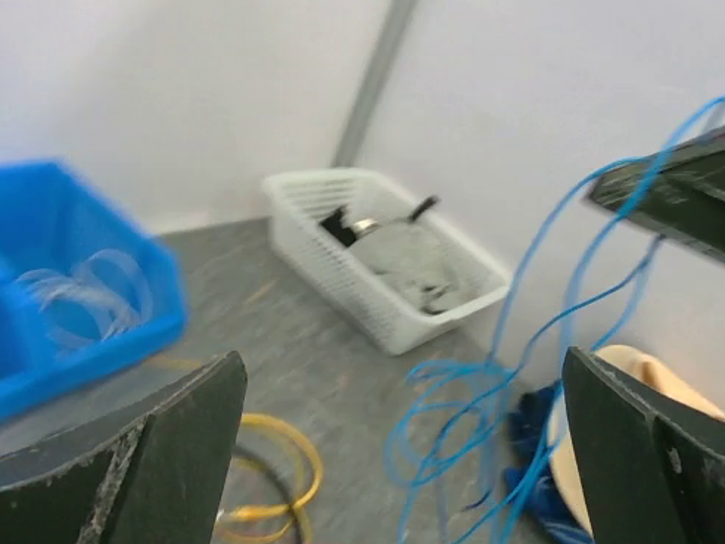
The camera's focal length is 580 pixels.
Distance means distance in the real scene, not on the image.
What's the spatial distance between the spot at pixel [522, 75] and the spot at pixel [535, 412]? Roughly is fine. Say it as you would aloud.
Answer:
Four hundred seventy-two millimetres.
From the camera, how far is the spot at pixel [419, 65]? Roughly is fine. Say it as you would aloud.
Answer:
Nine hundred twenty-five millimetres.
For this photo, is the spot at pixel [522, 75] or the spot at pixel [0, 316] closer to the camera?
Answer:
The spot at pixel [0, 316].
Estimate how far from the lens the spot at pixel [535, 412] is. Roughly is fine. Say it as you would aloud.
Answer:
Seven hundred twenty-six millimetres.
What distance is the spot at pixel [543, 154] from the camera at? Roughly is fine. Say it as you would aloud.
Answer:
Eight hundred twenty-two millimetres.
